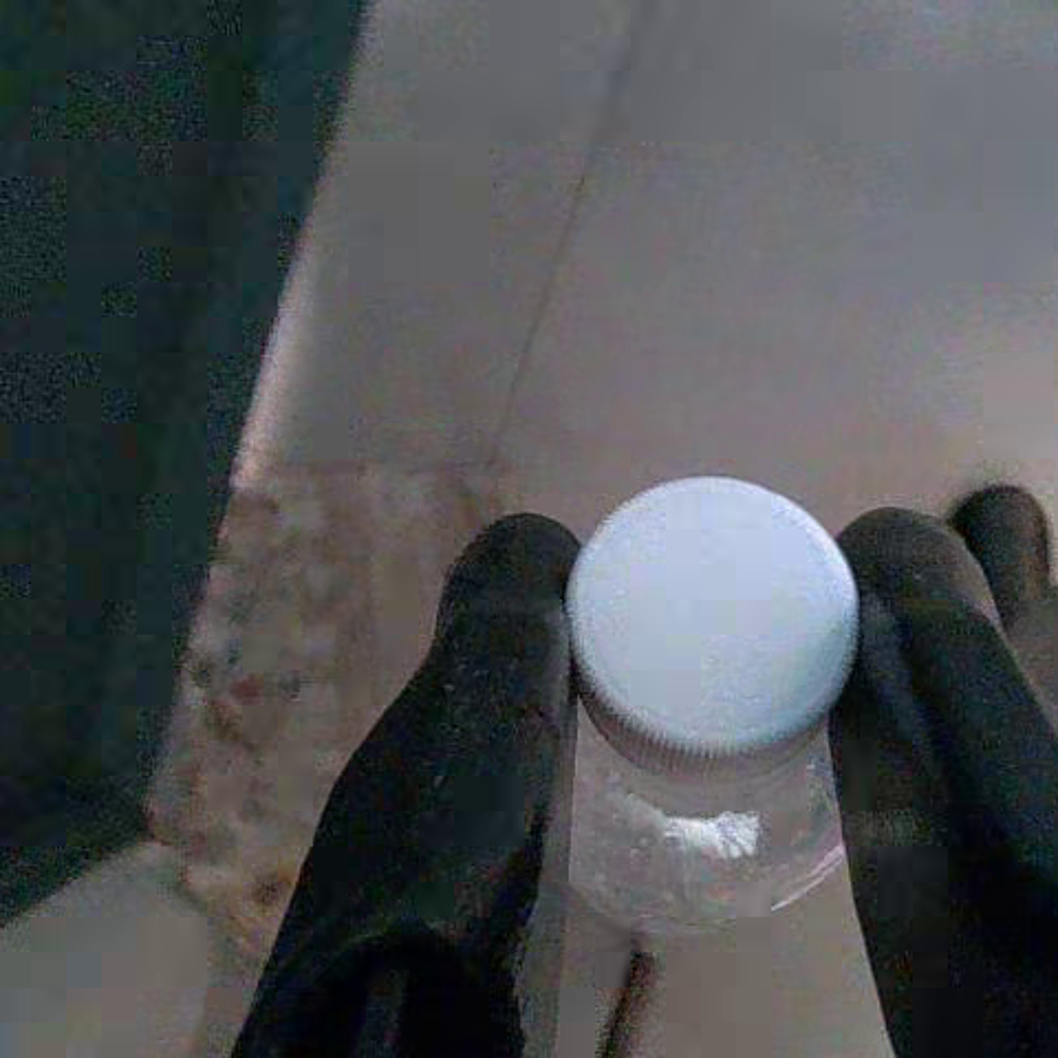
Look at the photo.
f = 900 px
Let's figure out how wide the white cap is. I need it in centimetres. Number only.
2.7
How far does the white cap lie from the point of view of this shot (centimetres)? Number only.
8.5
